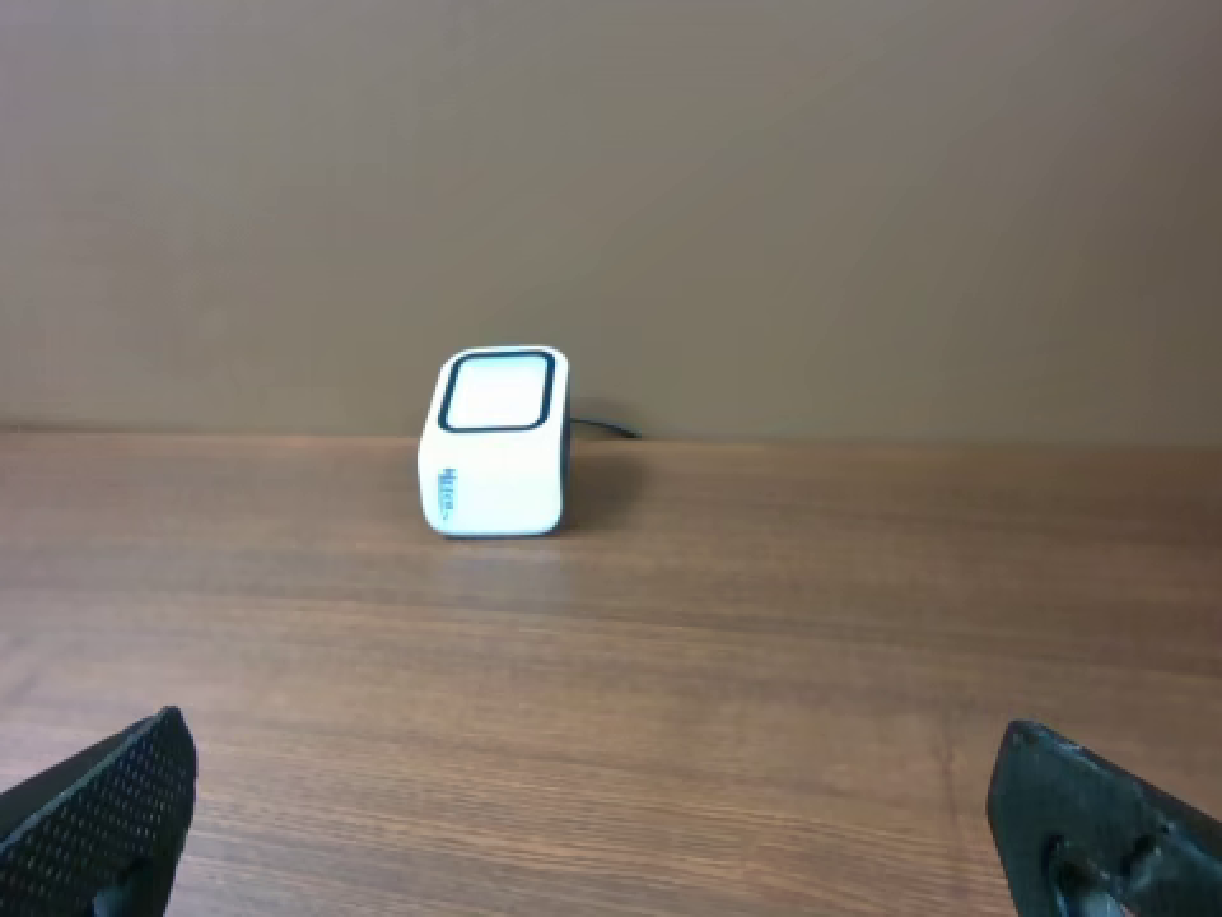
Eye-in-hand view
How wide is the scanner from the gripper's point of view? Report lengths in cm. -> 9.3 centimetres
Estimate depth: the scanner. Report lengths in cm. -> 50.7 centimetres
